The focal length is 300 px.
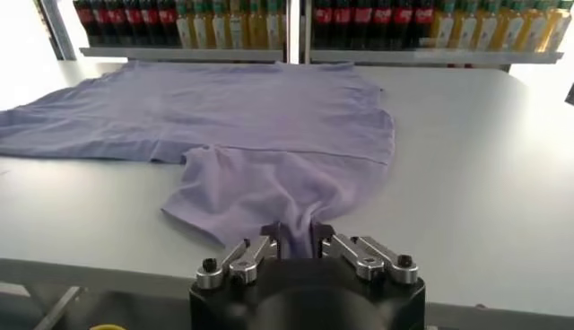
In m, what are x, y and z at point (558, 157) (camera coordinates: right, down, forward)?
(0.324, -0.014, 0.357)

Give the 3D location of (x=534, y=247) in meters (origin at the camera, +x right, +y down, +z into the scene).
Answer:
(0.204, 0.065, 0.246)

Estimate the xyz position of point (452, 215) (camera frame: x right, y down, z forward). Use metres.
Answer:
(0.152, 0.044, 0.278)

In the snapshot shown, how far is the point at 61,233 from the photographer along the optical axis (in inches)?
10.55

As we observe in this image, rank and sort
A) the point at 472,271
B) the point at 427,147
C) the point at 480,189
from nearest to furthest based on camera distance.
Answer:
the point at 472,271 → the point at 480,189 → the point at 427,147

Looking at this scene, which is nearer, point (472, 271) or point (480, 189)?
point (472, 271)

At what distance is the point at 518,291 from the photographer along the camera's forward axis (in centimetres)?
21.4

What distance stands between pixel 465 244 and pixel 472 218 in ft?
0.123

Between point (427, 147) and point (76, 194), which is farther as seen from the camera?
point (427, 147)

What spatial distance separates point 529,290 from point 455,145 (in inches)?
8.32

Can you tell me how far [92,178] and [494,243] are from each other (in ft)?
1.350

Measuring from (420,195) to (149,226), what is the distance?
0.877ft

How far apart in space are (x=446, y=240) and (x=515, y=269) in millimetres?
51

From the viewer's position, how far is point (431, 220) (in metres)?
0.274

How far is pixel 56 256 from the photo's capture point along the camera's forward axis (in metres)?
0.245

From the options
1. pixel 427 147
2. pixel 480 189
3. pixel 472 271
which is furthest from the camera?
pixel 427 147

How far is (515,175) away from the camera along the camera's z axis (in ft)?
1.077

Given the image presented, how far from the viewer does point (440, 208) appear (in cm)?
28.7

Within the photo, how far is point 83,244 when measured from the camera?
0.847 feet

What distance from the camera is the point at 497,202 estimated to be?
11.51 inches

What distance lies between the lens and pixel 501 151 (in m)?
0.372

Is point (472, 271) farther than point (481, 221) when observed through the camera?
No

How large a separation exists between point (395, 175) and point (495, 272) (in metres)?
0.135
